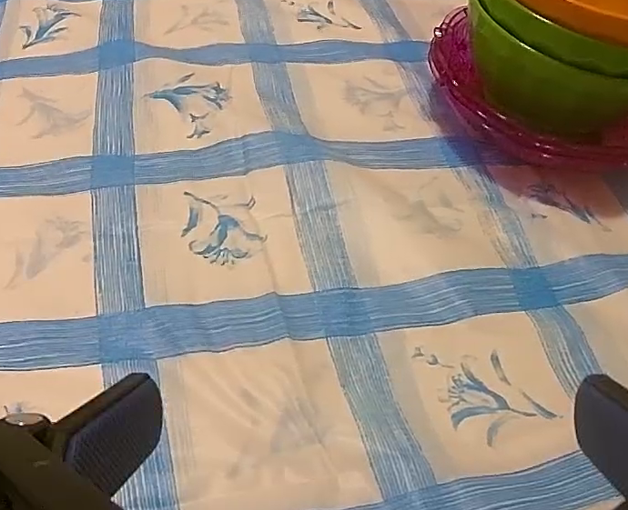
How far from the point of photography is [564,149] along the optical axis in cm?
38.0

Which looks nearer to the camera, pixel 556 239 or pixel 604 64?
pixel 604 64

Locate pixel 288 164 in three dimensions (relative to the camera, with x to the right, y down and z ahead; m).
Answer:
(-0.015, -0.054, 0.400)

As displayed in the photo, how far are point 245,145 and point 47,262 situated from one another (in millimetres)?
140

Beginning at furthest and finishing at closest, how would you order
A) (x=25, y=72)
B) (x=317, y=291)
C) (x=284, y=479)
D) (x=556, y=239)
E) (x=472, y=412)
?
(x=25, y=72) → (x=556, y=239) → (x=317, y=291) → (x=472, y=412) → (x=284, y=479)

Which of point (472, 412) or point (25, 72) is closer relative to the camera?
point (472, 412)

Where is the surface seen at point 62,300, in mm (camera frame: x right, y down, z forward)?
(-126, 24, 322)

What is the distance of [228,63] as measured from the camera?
18.47 inches

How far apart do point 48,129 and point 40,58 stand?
87mm

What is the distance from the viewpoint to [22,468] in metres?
0.09

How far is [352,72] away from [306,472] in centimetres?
30.3

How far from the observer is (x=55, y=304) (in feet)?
1.05

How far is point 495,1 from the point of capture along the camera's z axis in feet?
1.21

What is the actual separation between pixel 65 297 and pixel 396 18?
1.197ft

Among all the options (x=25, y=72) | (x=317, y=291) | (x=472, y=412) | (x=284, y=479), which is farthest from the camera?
(x=25, y=72)

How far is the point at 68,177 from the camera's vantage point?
377 millimetres

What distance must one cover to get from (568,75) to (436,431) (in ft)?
0.70

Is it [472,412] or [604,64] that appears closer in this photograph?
[472,412]

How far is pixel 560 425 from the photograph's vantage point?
11.91 inches

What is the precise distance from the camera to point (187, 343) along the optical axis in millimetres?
315

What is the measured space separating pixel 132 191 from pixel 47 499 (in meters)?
0.31

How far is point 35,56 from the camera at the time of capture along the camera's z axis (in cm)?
45.5

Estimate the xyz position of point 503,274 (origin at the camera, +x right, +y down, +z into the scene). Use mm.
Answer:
(104, 11, 364)
